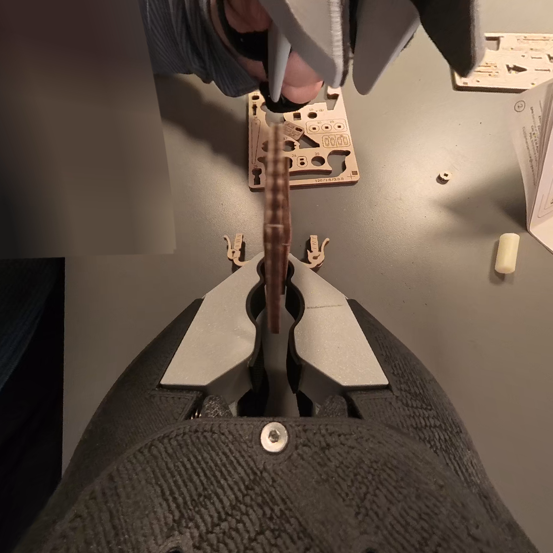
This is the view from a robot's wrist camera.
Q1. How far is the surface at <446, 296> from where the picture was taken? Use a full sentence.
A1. The image puts the surface at <446, 296> at a depth of 15.2 cm.

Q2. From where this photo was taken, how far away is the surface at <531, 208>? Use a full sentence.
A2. The surface at <531, 208> appears at a camera distance of 15.9 cm.

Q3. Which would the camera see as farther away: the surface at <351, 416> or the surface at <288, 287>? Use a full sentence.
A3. Of the surface at <351, 416> and the surface at <288, 287>, the camera is farther from the surface at <288, 287>.

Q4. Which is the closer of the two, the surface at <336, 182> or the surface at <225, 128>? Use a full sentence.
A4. Measured from the camera, the closer of the surface at <336, 182> and the surface at <225, 128> is the surface at <336, 182>.

